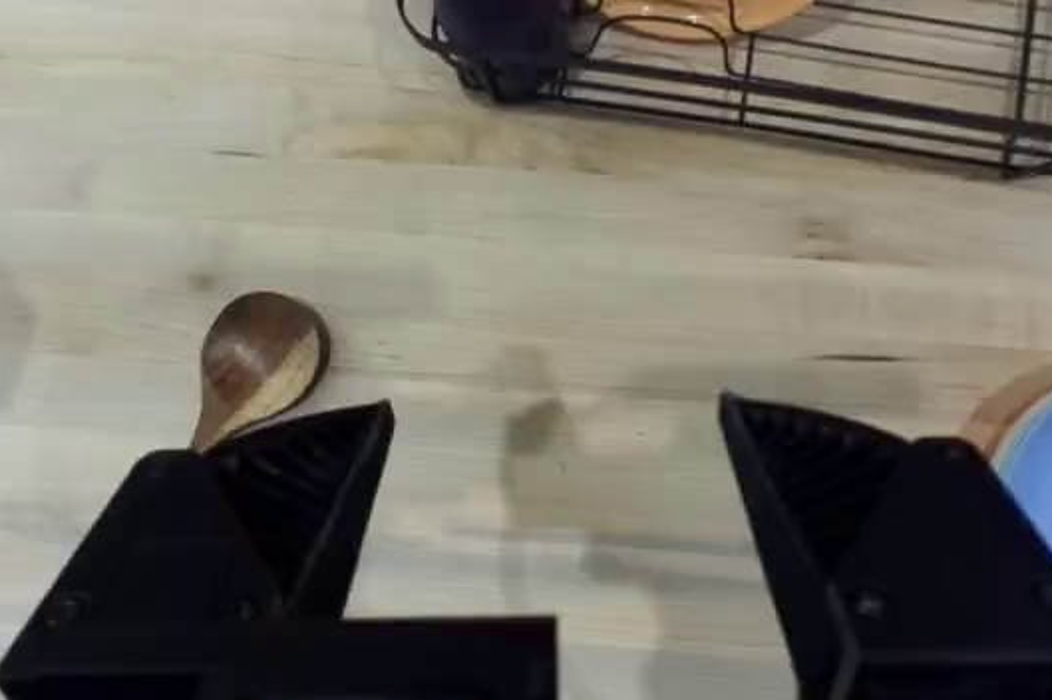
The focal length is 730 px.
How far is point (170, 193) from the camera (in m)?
0.461
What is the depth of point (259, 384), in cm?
44.1
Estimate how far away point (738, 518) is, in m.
0.427
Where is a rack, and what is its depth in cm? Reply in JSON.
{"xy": [856, 90], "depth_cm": 44.9}
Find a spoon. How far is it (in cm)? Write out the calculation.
Location: (257, 366)
Endpoints: (202, 367), (318, 380)
Size in pixels = √((318 - 202)² + (380 - 367)²) = 117 px
Physical size ≈ 7.1 cm
Depth = focal length · physical size / size in pixels = 730 · 7.1 / 117 = 44.3 cm
